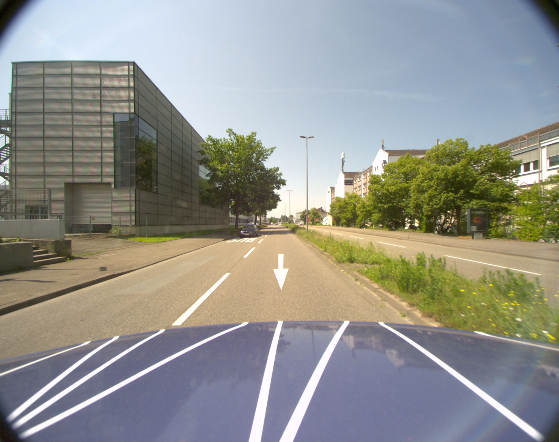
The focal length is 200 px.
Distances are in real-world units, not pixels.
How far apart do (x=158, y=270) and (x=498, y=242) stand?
67.1 feet

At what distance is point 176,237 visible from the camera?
1857cm

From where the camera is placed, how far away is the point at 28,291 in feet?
15.9

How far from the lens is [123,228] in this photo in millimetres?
17312

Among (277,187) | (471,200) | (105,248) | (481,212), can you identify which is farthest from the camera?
(277,187)

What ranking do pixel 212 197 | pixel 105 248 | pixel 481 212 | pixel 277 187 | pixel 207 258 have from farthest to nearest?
pixel 277 187, pixel 212 197, pixel 481 212, pixel 105 248, pixel 207 258

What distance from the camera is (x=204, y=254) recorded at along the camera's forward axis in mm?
10938

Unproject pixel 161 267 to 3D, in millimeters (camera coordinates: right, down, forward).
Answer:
(-4741, 1768, 7835)

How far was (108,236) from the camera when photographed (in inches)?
600

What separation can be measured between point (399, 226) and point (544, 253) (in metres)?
22.0

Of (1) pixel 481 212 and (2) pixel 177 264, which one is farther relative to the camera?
(1) pixel 481 212

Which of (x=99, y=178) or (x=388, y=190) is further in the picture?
(x=388, y=190)

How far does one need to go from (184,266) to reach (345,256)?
250 inches

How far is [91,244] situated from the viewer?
1185 centimetres

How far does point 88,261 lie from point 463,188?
28.6m

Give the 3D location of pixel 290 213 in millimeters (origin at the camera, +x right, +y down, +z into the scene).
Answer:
(2836, -2656, 55371)

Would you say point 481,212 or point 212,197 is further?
point 212,197

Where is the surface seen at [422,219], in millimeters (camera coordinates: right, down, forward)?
(16262, -442, 22555)

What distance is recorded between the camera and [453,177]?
16631mm

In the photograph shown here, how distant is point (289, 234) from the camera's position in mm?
25167

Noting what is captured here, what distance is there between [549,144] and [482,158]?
7144 millimetres

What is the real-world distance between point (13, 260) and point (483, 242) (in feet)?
78.1

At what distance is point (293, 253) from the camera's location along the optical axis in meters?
10.3
